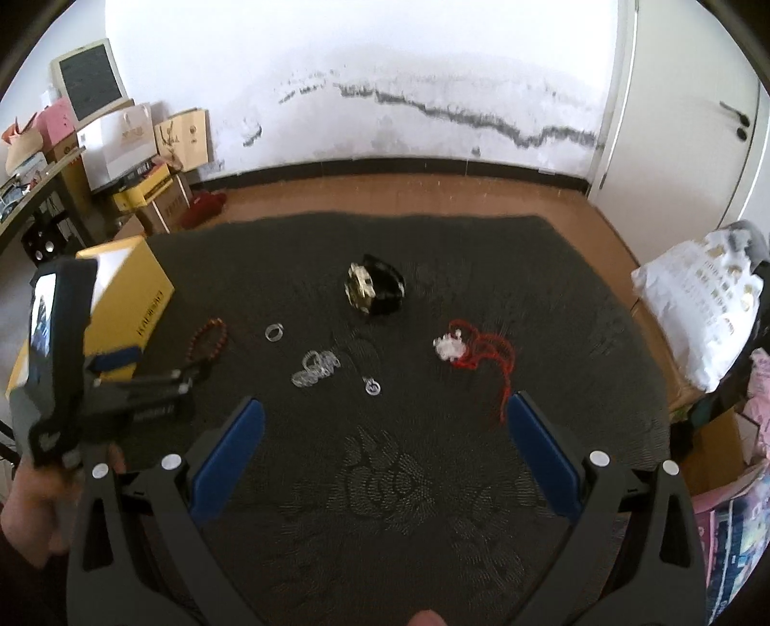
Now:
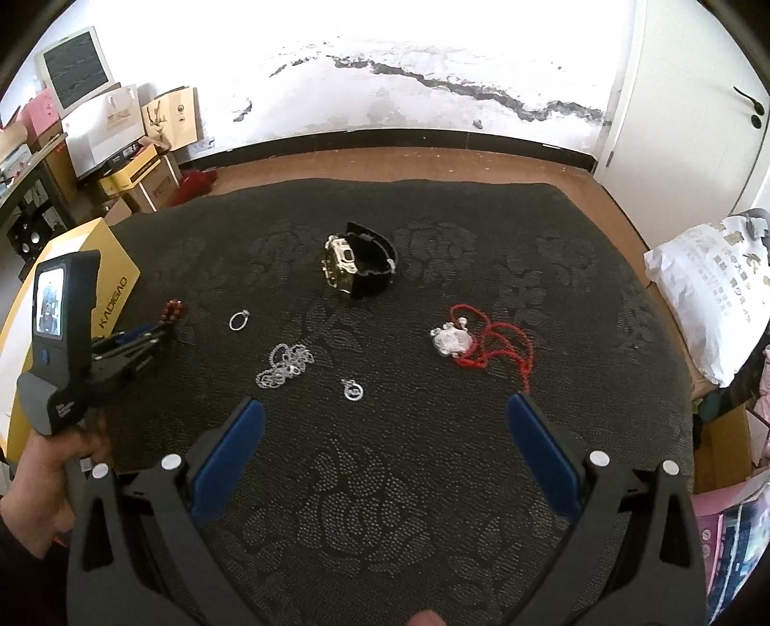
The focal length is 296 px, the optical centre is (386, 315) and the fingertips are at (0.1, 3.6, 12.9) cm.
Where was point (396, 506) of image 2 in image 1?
[408, 477]
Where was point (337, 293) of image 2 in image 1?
[358, 311]
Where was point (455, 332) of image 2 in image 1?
[452, 342]
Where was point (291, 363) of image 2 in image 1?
[321, 366]
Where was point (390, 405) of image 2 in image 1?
[402, 398]
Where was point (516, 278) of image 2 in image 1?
[503, 298]
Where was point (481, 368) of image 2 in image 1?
[473, 370]
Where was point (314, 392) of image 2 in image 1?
[341, 389]
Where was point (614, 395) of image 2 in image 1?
[588, 394]
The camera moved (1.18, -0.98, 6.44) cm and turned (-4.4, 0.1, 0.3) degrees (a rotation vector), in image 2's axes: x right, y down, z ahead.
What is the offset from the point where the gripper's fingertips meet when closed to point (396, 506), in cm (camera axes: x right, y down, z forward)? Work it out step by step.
Same point in image 1: (408, 477)
Lens distortion: too large to triangulate
Depth by eye ≈ 16.9 cm
Right of the camera ≈ 0.7 cm
Down from the camera ≈ 12.9 cm
From the fingertips = (right, down, depth) - fingertips = (0.7, 12.9, 16.9) - (0.1, 3.6, 12.9) = (0.6, 9.3, 4.0) cm
If I closed now, would that point be between the fingertips? no
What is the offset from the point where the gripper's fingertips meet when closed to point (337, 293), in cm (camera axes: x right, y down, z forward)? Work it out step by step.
Same point in image 1: (358, 311)
Lens distortion: small
Without the rotation = (358, 311) rotated by (4.4, -0.1, -0.3) degrees = (357, 288)
Disparity in x = 357 - 337 = 20 px
Pixels from centre = 357 - 386 = -29 px
Depth = (focal length × move right - pixels from centre × move ahead) / disparity = (296 × 1.18 - (-29) × 6.44) / 20 = (349.28 - (-186.76)) / 20 = 536.04 / 20 = 26.8 cm
Right of the camera = (x - centre x) × depth / focal length = (337 - 386) × 26.8 / 296 = -4.4 cm
Down from the camera = (y - centre y) × depth / focal length = (293 - 315) × 26.8 / 296 = -2.0 cm
From the fingertips = (right, down, depth) - fingertips = (-4.4, -2.0, 26.8) - (0.1, 3.6, 12.9) = (-4.5, -5.6, 13.9) cm
If I closed now, would that point be between the fingertips? no
